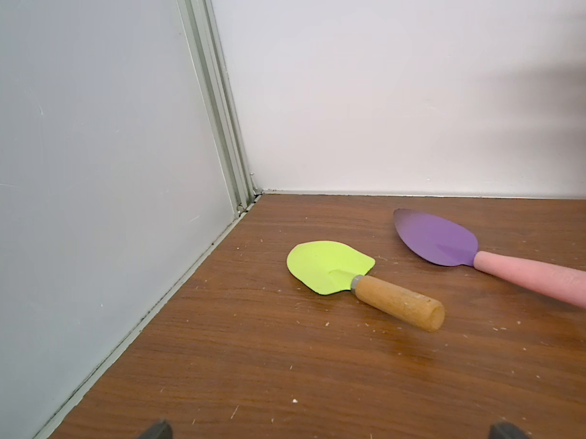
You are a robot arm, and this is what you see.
the purple trowel at column 432, row 236 separation from fingertips:
29 cm
